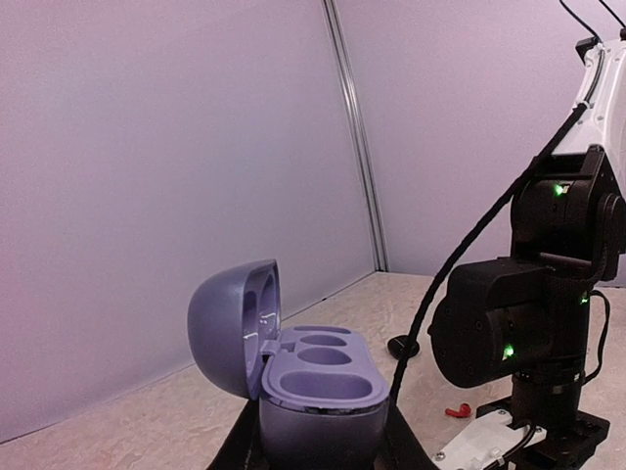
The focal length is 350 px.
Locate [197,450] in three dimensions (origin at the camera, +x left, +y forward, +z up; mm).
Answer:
(152, 373, -280)

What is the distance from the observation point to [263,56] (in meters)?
0.772

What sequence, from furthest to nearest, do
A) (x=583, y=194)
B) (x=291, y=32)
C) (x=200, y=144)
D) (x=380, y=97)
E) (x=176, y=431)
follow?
(x=380, y=97)
(x=291, y=32)
(x=200, y=144)
(x=176, y=431)
(x=583, y=194)

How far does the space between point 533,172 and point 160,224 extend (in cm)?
61.1

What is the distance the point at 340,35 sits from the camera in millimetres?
923

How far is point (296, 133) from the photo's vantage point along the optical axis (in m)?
0.845

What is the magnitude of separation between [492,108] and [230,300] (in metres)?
0.819

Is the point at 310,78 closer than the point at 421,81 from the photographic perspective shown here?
No

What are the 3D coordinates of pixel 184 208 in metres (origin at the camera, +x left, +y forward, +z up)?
(0.258, 0.655, 0.055)

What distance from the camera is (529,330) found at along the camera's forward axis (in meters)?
0.166

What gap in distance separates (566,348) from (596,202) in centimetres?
9.6

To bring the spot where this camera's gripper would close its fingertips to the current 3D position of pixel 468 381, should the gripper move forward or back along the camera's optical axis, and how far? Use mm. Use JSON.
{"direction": "forward", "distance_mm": 75}

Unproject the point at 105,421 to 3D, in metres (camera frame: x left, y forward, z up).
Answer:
(0.345, 0.440, -0.306)

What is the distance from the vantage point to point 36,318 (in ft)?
1.498

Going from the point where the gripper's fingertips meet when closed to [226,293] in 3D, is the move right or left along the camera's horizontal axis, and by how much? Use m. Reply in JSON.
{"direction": "left", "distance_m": 0.017}

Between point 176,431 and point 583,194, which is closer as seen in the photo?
point 583,194

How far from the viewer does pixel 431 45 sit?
745mm

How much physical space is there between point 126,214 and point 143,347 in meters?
0.255

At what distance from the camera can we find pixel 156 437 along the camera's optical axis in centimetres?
40.4

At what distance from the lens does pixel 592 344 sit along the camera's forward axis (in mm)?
385

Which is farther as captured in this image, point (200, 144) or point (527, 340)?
point (200, 144)

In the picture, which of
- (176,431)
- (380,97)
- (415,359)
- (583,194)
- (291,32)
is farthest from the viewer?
(380,97)

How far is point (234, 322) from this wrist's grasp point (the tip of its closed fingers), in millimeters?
52

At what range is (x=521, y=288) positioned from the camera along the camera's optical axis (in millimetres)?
168

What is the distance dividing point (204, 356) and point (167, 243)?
628 mm

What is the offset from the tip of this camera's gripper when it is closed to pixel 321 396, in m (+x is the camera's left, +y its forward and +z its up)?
(0.000, -0.027, 0.017)

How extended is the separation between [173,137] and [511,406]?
0.687 metres
